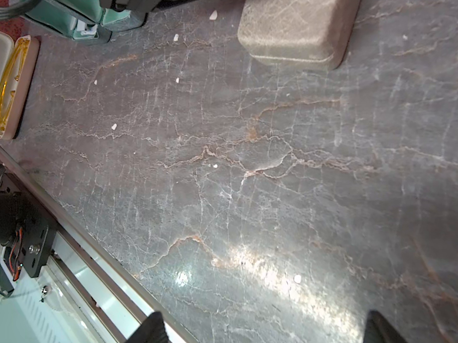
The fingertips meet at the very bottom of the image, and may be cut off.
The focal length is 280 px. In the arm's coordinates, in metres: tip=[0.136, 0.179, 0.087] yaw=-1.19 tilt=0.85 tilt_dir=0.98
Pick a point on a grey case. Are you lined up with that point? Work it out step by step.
Grey case: pixel (300, 9)
Spot straight below the gripper: (340, 291)
Error right in the picture ≈ -0.005 m
Error up in the picture ≈ 0.149 m
Picture right, in the arm's axes = (cos(yaw), sin(yaw)) = (cos(-1.19), sin(-1.19)) = (0.372, -0.928)
Picture up, in the arm's axes = (-sin(yaw), cos(yaw)) = (0.928, 0.372)
Move = error right * picture right + error up * picture up = -0.005 * (0.372, -0.928) + 0.149 * (0.928, 0.372) = (0.136, 0.060) m
New position = tip + move = (0.136, 0.179) + (0.136, 0.060) = (0.272, 0.239) m
Distance to move = sqrt(0.136^2 + 0.060^2) = 0.149 m
Lined up (within 0.02 m)? 0.149 >= 0.02, so no
